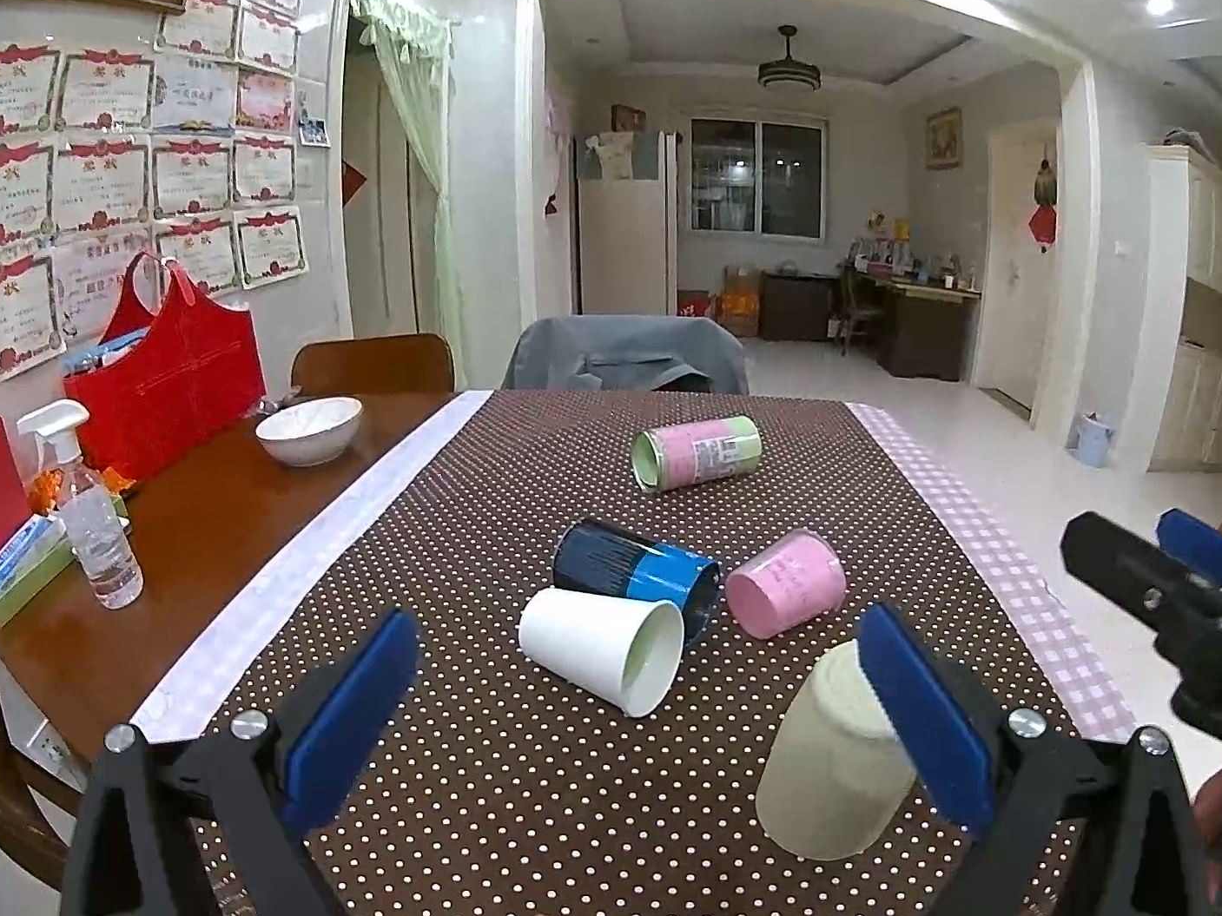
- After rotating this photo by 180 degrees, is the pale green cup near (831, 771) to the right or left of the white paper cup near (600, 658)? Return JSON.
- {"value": "left"}
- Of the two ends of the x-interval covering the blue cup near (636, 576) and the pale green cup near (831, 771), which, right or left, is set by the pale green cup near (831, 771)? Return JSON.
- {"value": "right"}
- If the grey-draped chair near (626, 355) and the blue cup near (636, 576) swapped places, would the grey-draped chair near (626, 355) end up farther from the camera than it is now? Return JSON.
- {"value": "no"}
